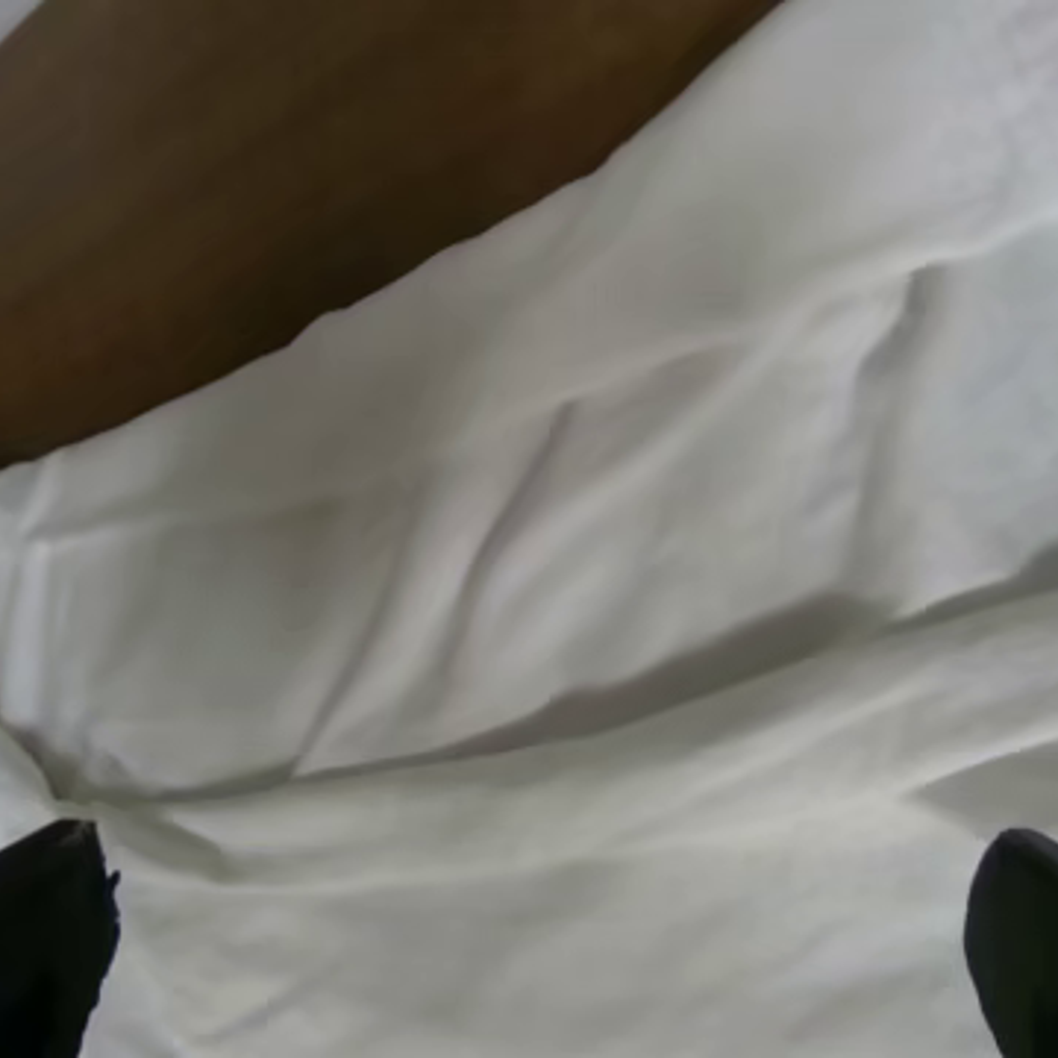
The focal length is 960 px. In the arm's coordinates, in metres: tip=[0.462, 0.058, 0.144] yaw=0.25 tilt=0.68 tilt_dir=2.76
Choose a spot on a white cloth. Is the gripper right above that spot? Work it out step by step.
White cloth: at (806, 530)
Going straight down, the gripper lands at: (897, 651)
Gap right in the image ≈ -0.022 m
Gap up in the image ≈ 0.027 m
Image right, in the arm's axes = (cos(yaw), sin(yaw)) = (cos(0.25), sin(0.25)) = (0.969, 0.247)
Image up, in the arm's axes = (-sin(yaw), cos(yaw)) = (-0.247, 0.969)
Move = gap right * image right + gap up * image up = -0.022 * (0.969, 0.247) + 0.027 * (-0.247, 0.969) = (-0.028, 0.021) m
Goal = tip + move = (0.462, 0.058) + (-0.028, 0.021) = (0.434, 0.079) m
Length of the move = sqrt((-0.028)^2 + 0.021^2) = 0.035 m
Lined up (within 0.02 m)? 0.035 >= 0.02, so no
